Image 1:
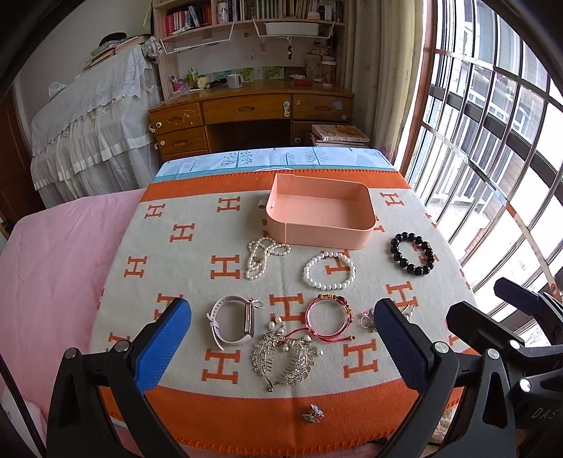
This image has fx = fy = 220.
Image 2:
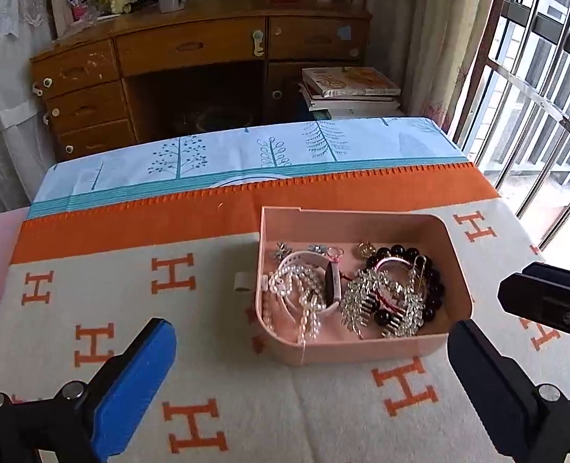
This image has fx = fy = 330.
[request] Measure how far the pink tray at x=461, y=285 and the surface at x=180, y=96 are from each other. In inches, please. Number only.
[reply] 53.3
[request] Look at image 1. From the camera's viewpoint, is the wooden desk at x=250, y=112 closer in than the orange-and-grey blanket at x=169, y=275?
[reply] no
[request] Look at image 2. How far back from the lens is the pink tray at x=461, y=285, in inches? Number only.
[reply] 9.8
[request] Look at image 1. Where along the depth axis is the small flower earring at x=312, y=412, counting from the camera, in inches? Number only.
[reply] 7.1
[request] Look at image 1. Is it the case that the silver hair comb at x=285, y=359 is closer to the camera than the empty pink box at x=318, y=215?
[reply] yes
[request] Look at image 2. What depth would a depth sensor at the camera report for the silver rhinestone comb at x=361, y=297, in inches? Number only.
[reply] 10.2
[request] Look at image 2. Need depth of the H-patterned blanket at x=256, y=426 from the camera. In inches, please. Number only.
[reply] 8.5
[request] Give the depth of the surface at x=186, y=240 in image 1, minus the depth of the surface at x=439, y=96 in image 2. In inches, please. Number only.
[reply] -11.7
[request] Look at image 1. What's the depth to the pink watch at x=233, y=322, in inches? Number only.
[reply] 10.4
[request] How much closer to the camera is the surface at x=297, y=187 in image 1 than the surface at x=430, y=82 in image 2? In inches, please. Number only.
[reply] 9.7
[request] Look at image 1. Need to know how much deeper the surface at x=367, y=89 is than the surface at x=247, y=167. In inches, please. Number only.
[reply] 13.7
